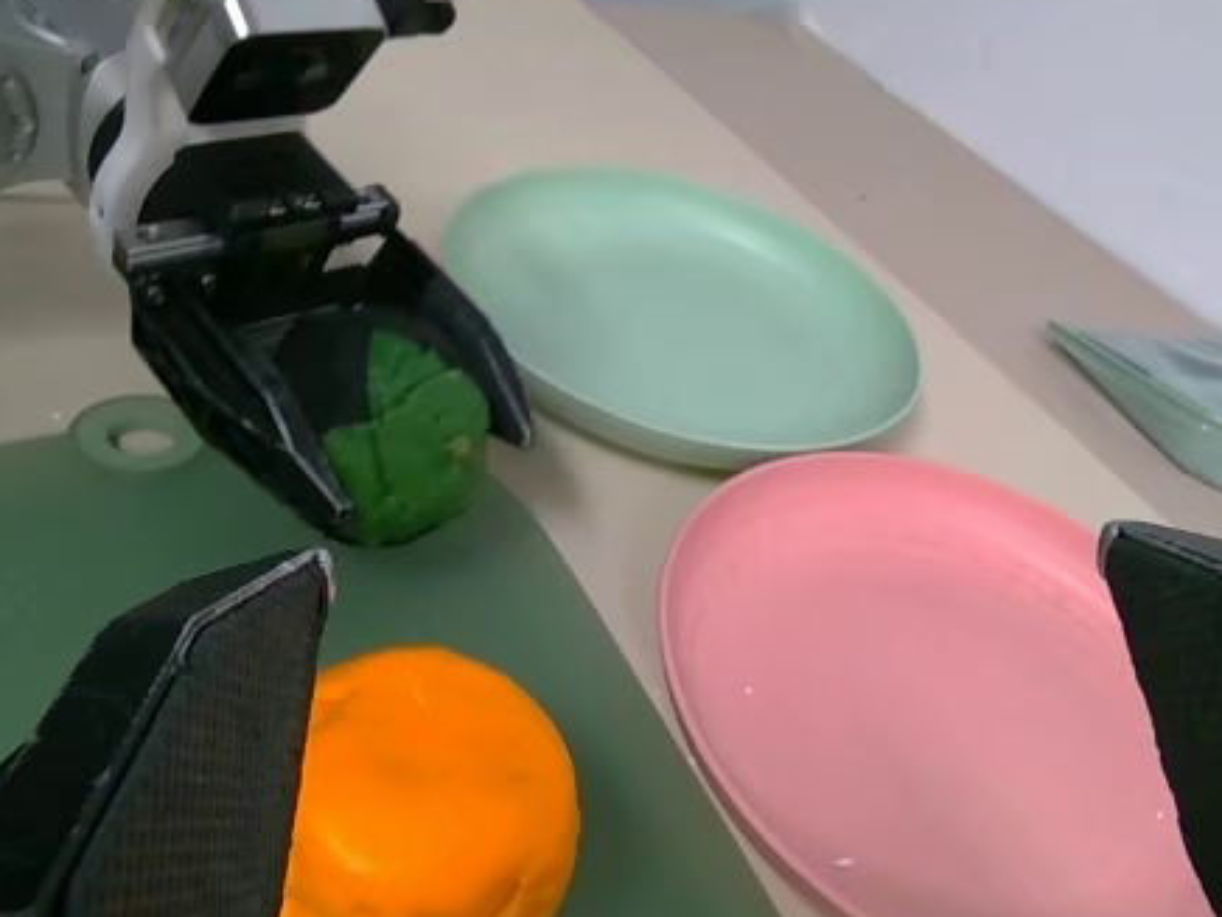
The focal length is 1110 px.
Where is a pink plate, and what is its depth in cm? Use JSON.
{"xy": [909, 699], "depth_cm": 33.4}
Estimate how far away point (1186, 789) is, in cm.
8.8
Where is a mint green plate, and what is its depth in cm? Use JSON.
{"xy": [671, 315], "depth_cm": 47.1}
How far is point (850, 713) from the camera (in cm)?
32.2
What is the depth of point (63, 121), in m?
0.307
